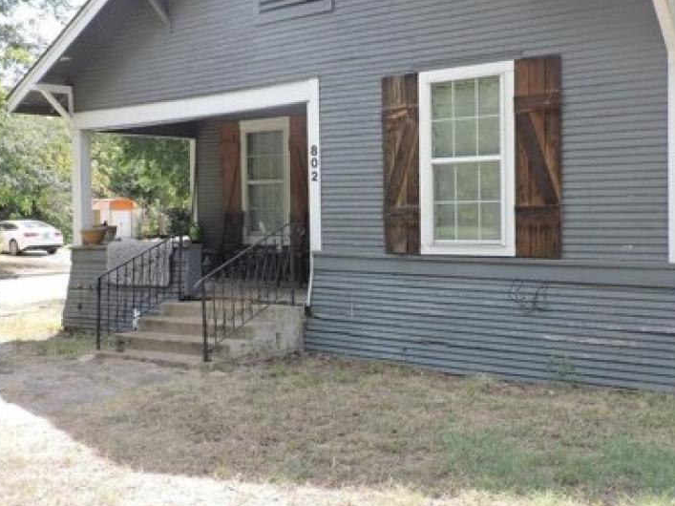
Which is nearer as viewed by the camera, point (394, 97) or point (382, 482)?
point (382, 482)

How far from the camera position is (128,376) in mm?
7792

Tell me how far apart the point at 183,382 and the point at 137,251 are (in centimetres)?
337

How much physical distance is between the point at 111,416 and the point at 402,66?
4142mm

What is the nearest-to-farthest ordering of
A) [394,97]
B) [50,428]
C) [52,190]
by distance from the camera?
[50,428]
[394,97]
[52,190]

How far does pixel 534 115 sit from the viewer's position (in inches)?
273

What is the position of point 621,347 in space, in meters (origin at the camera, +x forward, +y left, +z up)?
(6.61, -2.39, -0.79)

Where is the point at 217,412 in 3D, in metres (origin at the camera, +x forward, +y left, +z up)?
(6.24, 0.92, -1.23)

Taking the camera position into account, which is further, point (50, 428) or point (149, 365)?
point (149, 365)

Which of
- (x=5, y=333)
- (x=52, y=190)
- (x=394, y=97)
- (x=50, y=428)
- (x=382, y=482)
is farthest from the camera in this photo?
(x=52, y=190)

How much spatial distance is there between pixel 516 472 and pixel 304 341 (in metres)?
4.33

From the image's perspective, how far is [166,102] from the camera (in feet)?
32.6

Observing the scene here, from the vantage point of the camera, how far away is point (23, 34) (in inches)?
897

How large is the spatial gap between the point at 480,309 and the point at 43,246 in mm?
27498

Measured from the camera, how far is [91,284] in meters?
10.8

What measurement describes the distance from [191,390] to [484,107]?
143 inches

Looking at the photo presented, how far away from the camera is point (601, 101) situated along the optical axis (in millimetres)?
6620

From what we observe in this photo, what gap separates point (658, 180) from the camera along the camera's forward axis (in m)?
6.36

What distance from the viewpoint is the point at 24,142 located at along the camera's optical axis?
2598 cm

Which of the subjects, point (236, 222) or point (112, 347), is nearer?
point (112, 347)

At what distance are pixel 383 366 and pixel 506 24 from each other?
3433 millimetres

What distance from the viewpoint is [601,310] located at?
6717 mm

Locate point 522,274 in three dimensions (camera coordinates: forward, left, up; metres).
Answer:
(7.14, -1.67, -0.19)
